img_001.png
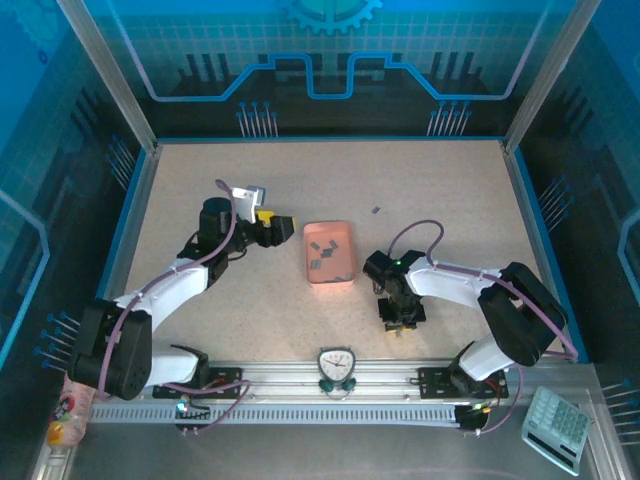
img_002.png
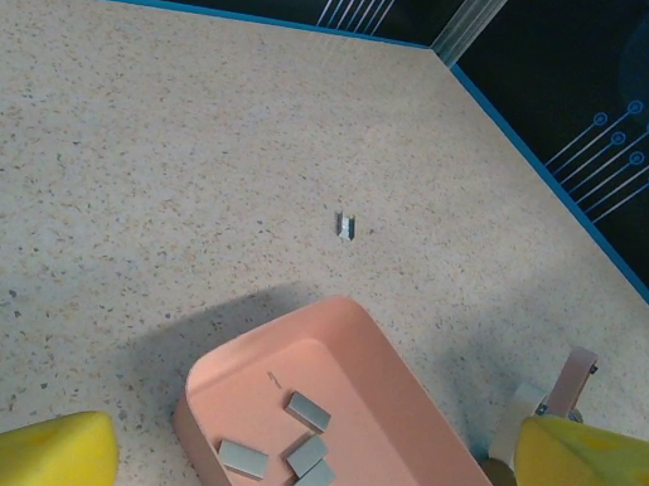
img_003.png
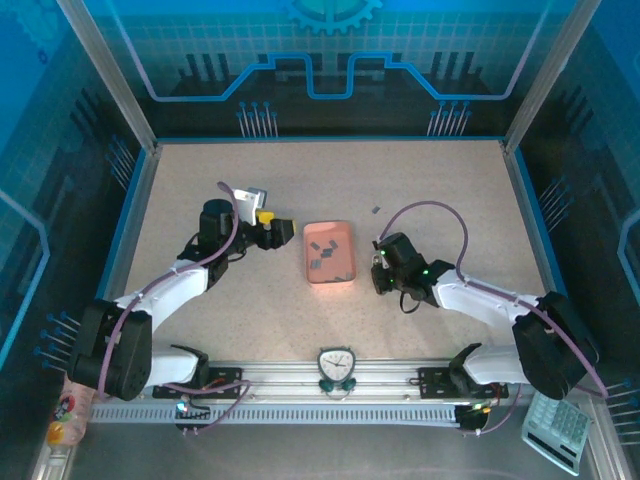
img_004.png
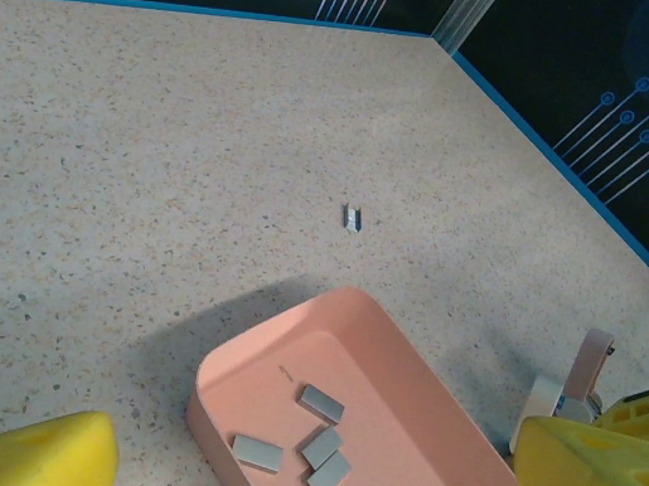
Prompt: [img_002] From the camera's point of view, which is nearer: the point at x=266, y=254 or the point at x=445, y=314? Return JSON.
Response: {"value": "point at x=266, y=254"}

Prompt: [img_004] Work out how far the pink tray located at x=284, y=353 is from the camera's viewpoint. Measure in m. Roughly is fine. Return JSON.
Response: {"value_m": 0.30}

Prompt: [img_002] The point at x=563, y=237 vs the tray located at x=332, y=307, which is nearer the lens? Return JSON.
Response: {"value": "tray located at x=332, y=307"}

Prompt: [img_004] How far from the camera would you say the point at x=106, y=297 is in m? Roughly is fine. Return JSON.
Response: {"value_m": 0.27}

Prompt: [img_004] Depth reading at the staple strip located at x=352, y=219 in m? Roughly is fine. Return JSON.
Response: {"value_m": 0.41}

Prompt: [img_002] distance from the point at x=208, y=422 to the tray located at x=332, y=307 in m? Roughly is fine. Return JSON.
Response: {"value_m": 0.10}

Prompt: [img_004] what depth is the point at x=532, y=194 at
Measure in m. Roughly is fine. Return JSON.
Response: {"value_m": 0.60}

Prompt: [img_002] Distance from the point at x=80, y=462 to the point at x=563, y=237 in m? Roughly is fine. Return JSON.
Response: {"value_m": 0.65}

